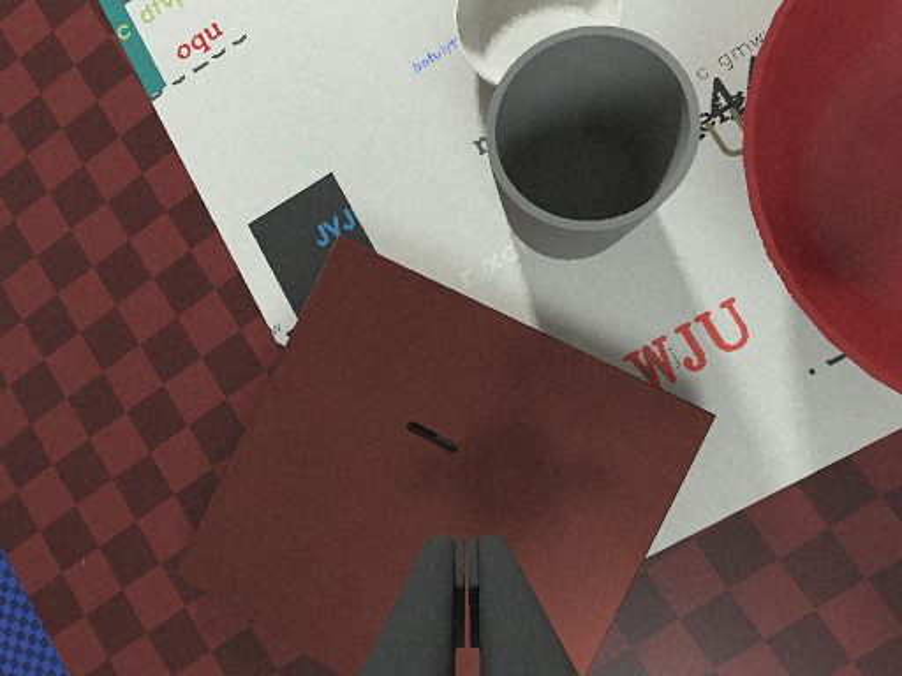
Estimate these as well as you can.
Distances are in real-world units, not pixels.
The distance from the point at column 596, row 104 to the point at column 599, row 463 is 133 millimetres.
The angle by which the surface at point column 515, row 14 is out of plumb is 90°.
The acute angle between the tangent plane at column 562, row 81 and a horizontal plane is 87°.
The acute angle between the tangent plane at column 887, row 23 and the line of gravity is 47°.
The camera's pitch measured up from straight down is 8°.
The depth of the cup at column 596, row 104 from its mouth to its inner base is 55 millimetres.
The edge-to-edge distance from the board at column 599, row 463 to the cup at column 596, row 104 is 28 millimetres.
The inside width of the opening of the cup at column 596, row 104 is 56 millimetres.
